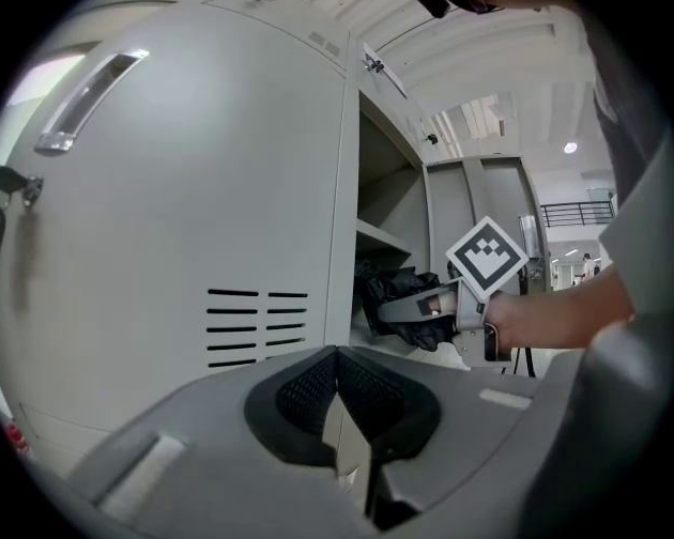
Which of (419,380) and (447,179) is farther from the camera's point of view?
(447,179)

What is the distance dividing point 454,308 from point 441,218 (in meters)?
0.248

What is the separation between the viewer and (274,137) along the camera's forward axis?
0.099 metres

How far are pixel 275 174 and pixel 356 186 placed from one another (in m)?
0.089

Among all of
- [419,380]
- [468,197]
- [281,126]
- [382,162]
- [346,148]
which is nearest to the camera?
[419,380]

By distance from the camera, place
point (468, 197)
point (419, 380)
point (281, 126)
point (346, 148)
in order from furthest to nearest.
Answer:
point (468, 197) → point (346, 148) → point (281, 126) → point (419, 380)

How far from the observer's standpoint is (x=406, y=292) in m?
0.212

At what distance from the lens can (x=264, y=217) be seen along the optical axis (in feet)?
0.322

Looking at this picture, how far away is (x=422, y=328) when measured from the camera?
0.196 metres

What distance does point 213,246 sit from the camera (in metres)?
0.078

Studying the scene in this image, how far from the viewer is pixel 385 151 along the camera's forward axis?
323mm

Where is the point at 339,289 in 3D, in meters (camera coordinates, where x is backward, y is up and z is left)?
(-0.142, -0.018, -0.002)

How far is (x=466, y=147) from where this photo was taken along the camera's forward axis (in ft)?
9.576

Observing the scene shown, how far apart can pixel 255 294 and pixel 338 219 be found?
3.67 inches

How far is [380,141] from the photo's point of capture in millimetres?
290

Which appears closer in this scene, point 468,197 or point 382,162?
point 468,197

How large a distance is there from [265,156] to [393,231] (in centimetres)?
37.9

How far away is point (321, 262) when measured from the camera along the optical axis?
0.423 feet

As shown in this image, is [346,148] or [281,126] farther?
[346,148]

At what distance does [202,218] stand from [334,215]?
0.100 m

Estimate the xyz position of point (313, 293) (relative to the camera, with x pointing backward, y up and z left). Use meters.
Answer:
(-0.124, -0.019, 0.018)

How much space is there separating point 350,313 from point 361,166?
411mm

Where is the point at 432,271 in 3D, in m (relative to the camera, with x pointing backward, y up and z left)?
(-0.318, -0.004, -0.205)
